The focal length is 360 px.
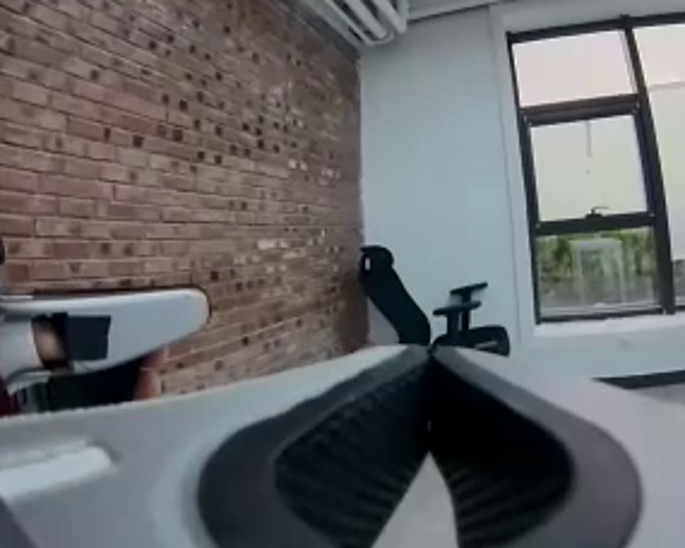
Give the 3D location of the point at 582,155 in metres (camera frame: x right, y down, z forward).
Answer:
(1.617, -0.743, 1.999)

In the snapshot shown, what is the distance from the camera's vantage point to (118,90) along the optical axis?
104.1 cm

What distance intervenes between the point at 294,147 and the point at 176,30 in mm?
836

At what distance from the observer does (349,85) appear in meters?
2.31

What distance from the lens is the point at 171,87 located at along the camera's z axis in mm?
1205

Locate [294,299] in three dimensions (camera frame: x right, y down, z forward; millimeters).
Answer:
(-244, 130, 1930)

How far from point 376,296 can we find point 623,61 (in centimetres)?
236.0

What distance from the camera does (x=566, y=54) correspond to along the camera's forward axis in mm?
1923

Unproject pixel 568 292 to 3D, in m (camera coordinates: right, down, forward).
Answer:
(1.522, 0.198, 2.227)

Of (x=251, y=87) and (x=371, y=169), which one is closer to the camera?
(x=251, y=87)

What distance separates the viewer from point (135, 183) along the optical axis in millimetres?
1160

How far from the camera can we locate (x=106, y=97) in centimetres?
101.4

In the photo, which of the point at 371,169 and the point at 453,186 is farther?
the point at 371,169

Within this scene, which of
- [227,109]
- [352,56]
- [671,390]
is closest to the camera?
[227,109]

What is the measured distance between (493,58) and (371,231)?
1.49 metres

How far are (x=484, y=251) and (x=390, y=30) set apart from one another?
166.3 cm

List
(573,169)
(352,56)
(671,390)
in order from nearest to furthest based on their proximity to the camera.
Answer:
(671,390), (573,169), (352,56)

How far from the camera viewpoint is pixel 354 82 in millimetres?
2361

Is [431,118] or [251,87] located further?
[431,118]

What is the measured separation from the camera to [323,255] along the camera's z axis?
2.14 metres

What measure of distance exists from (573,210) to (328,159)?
1.68m

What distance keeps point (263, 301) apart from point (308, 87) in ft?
3.90

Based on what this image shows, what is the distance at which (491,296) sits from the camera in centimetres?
221.4
